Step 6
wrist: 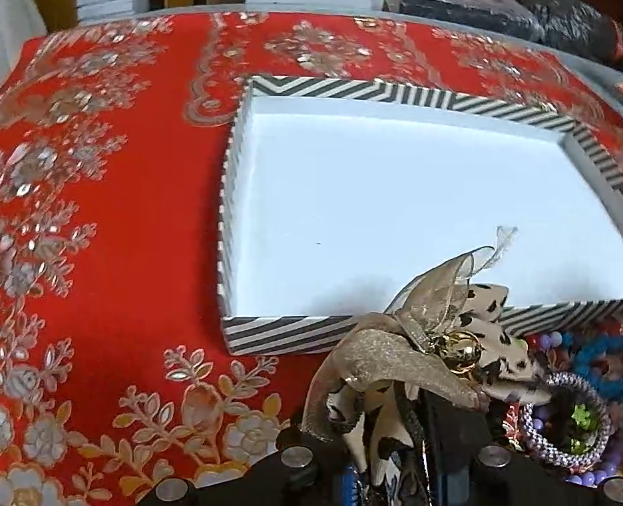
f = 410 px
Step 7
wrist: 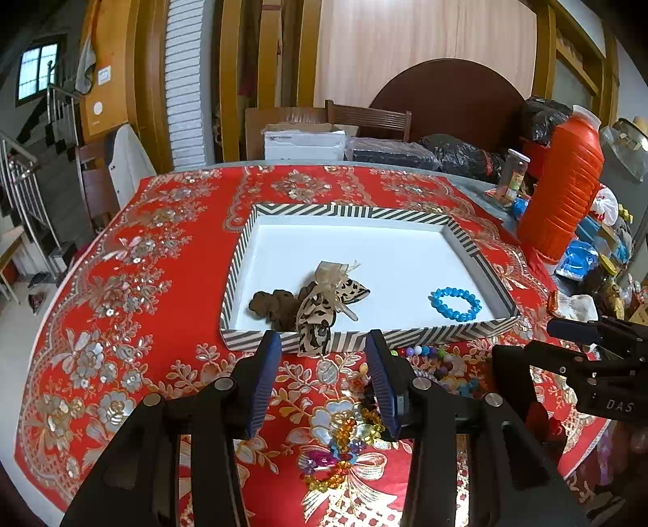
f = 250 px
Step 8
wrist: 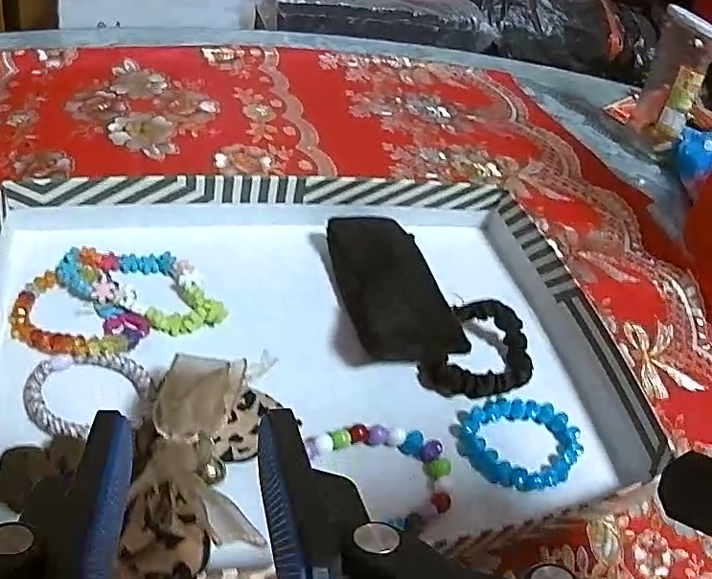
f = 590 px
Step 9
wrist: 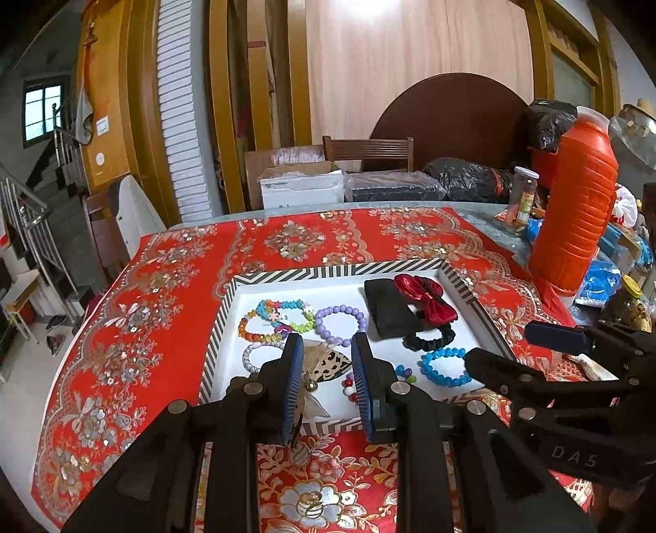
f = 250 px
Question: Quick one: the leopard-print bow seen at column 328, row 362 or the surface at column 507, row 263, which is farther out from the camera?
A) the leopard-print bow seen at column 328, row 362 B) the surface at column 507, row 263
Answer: B

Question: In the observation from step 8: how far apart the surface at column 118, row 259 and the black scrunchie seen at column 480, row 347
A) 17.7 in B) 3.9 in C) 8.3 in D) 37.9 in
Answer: C

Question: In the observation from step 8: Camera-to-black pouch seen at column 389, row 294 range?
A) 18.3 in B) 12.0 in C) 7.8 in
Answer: B

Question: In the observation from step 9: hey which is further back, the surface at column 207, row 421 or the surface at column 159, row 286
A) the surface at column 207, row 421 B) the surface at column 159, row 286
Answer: B

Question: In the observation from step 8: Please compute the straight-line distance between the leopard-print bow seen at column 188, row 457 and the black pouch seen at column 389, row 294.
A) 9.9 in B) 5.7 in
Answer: B

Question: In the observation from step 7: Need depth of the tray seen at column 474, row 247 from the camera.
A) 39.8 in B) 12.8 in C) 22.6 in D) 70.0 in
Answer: B

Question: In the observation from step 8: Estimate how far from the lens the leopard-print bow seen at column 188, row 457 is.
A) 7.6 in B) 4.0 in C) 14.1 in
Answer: A

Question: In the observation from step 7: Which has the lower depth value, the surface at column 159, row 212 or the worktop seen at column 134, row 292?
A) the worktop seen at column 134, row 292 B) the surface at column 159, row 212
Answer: A

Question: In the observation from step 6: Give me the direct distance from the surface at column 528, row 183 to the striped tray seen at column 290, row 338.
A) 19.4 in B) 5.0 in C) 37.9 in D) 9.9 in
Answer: D

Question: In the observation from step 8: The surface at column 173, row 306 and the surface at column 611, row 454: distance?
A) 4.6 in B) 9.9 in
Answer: B

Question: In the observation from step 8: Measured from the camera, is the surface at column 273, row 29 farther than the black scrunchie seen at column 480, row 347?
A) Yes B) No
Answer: A

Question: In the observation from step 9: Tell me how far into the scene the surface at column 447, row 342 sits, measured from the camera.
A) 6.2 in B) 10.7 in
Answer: B

